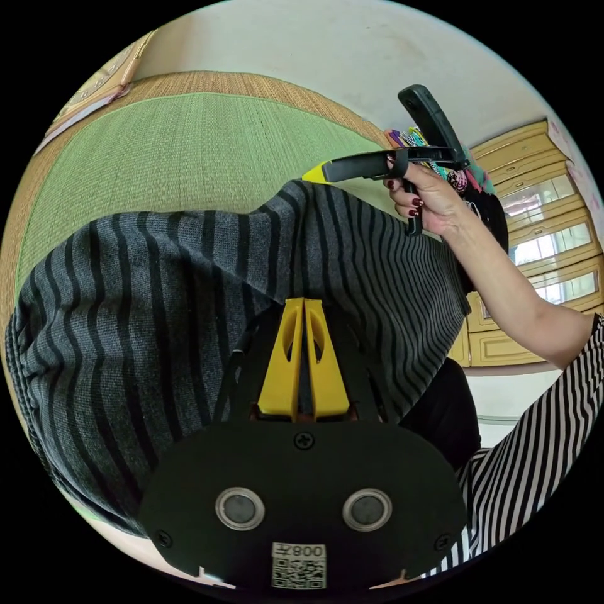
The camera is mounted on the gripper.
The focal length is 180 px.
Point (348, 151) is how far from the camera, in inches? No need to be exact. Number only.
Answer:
13
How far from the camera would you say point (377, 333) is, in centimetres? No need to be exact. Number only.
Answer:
21
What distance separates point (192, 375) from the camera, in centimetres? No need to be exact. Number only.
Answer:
11
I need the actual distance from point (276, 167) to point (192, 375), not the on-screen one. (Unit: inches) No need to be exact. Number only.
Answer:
12
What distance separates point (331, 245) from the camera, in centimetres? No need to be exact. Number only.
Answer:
19
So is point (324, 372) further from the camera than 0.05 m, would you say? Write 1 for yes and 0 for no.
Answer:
1
